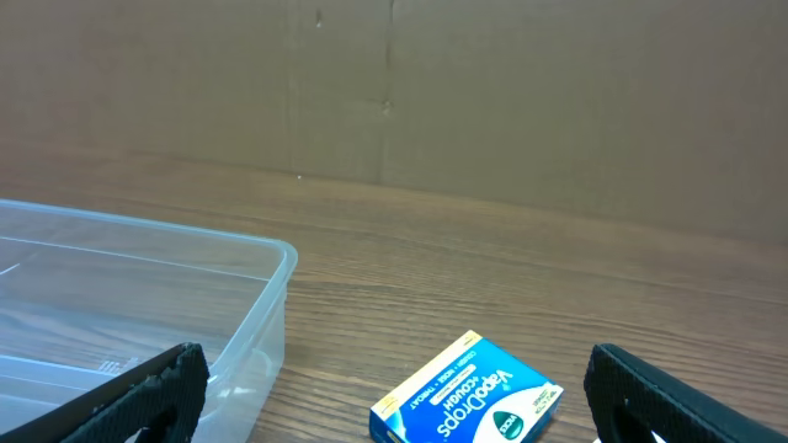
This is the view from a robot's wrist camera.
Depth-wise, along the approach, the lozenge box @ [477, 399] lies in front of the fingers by 12.0 centimetres.
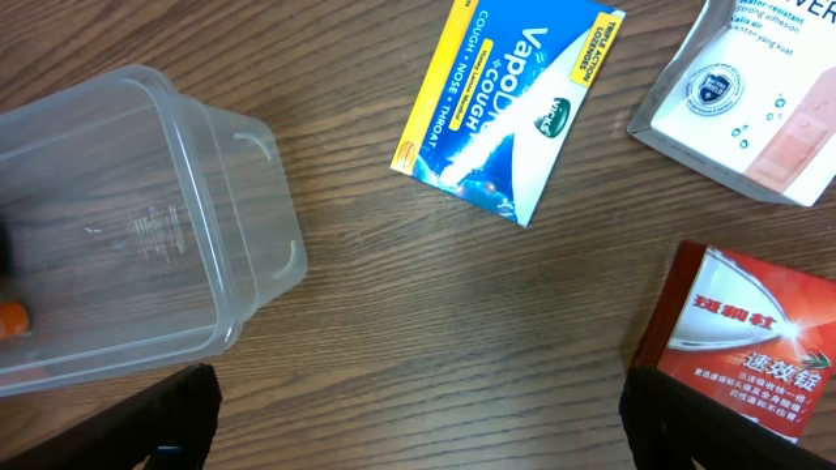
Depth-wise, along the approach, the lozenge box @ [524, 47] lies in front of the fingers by 15.5 centimetres.
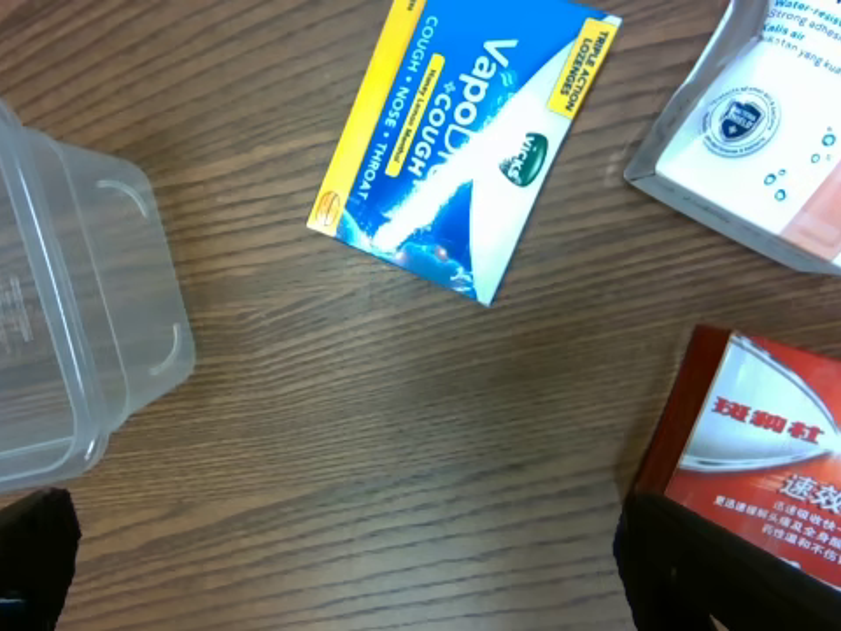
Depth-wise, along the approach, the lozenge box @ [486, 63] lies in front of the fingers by 15.6 centimetres.
